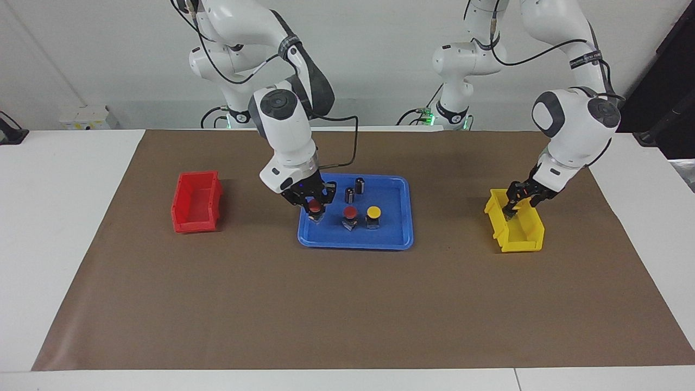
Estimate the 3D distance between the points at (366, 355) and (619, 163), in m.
1.119
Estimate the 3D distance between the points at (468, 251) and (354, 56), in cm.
116.6
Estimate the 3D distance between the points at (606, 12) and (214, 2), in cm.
177.0
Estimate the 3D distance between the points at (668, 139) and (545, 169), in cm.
87.8
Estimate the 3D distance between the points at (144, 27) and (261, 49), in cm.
80.7
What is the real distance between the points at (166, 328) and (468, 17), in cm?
124.1
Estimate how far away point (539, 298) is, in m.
0.888
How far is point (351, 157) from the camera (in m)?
1.172
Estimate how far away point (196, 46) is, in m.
1.072
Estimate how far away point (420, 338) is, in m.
0.826
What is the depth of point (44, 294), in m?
0.872
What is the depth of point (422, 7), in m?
1.496
